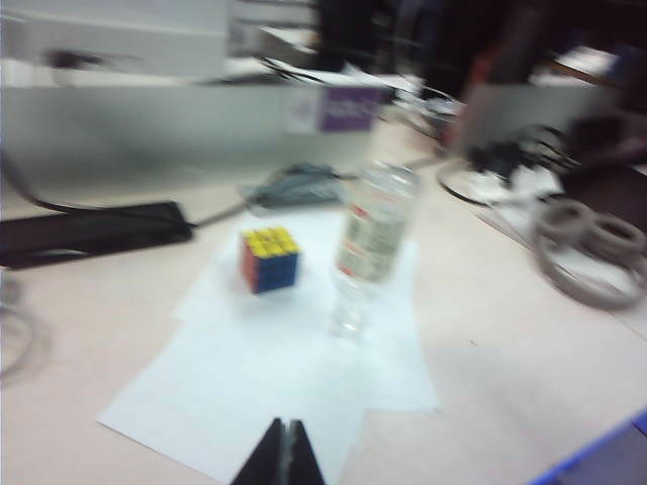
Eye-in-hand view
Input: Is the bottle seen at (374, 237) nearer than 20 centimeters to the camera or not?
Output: No
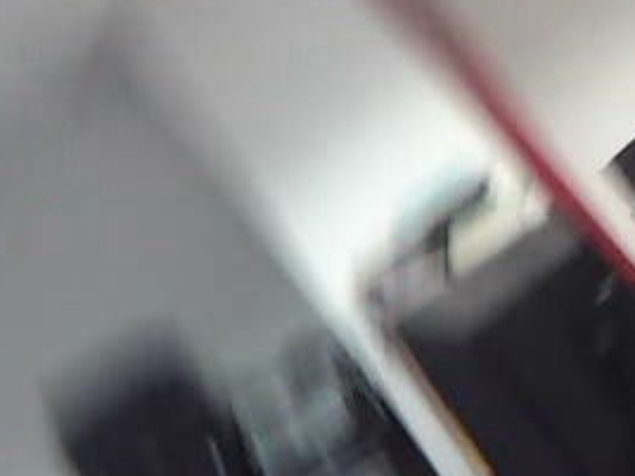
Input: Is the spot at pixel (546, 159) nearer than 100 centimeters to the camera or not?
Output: No
